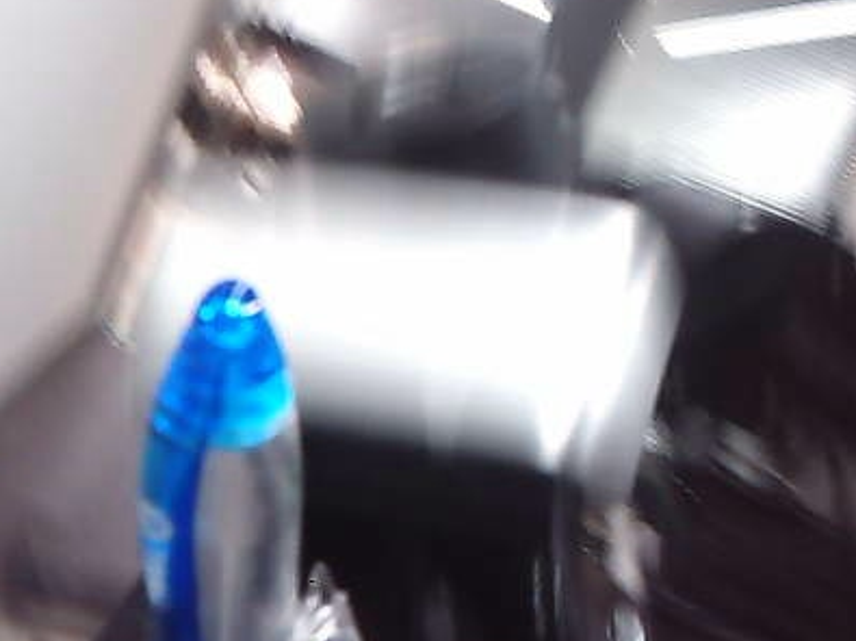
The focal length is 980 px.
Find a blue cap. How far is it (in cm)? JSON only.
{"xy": [226, 395], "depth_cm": 7.6}
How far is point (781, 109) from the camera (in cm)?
270.5
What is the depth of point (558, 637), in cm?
17.6
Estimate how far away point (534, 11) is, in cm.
270.4
